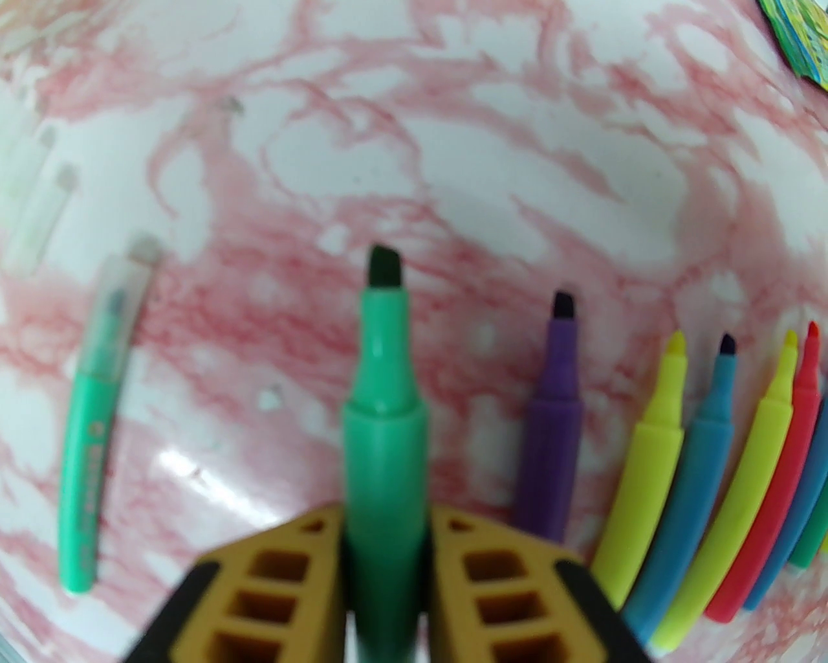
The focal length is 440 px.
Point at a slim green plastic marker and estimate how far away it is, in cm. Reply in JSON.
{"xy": [383, 417], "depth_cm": 6.7}
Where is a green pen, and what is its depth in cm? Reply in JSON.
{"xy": [125, 277], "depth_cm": 10.9}
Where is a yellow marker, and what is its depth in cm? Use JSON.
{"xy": [656, 436], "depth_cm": 9.3}
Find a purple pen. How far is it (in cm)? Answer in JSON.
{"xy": [553, 419], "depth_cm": 9.3}
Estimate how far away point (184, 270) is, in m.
0.112
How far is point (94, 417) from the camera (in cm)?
10.1
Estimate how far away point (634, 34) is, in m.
0.109
